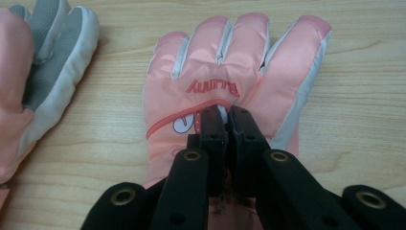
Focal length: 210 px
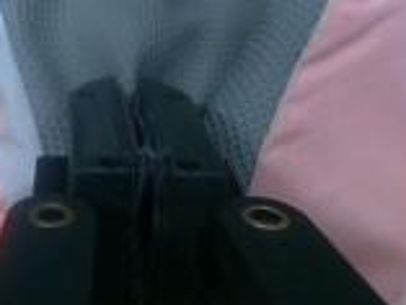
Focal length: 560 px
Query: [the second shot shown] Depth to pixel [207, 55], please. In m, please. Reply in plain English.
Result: The distance from the camera to pixel [207, 55] is 0.160 m.
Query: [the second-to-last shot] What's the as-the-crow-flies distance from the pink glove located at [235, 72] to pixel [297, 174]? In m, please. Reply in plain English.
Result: In the real scene, the pink glove located at [235, 72] and pixel [297, 174] are separated by 0.075 m, point to point.
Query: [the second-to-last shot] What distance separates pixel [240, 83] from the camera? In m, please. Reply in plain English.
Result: Looking through the camera, pixel [240, 83] is about 0.122 m away.
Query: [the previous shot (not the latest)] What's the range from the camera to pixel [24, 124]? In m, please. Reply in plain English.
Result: From the lens, pixel [24, 124] is about 0.126 m away.
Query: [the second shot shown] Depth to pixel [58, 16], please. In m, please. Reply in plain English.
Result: From where the picture was taken, pixel [58, 16] is about 0.140 m away.
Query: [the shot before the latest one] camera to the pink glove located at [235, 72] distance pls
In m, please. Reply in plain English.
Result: The estimated depth of the pink glove located at [235, 72] from the camera is 0.123 m.
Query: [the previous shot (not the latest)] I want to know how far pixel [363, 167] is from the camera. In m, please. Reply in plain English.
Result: The camera depth at pixel [363, 167] is 0.129 m.
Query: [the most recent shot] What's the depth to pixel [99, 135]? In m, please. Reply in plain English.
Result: The distance between the lens and pixel [99, 135] is 0.088 m.
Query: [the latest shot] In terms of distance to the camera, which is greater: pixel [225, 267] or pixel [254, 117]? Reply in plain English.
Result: Comparing pixel [225, 267] with pixel [254, 117], the object at greater depth is pixel [254, 117].
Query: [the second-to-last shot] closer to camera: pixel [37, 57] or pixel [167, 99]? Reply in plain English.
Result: Comparing how far pixel [37, 57] and pixel [167, 99] are from the camera, the nearer is pixel [167, 99].
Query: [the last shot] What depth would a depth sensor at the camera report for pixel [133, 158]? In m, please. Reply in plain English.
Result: The camera depth at pixel [133, 158] is 0.084 m.
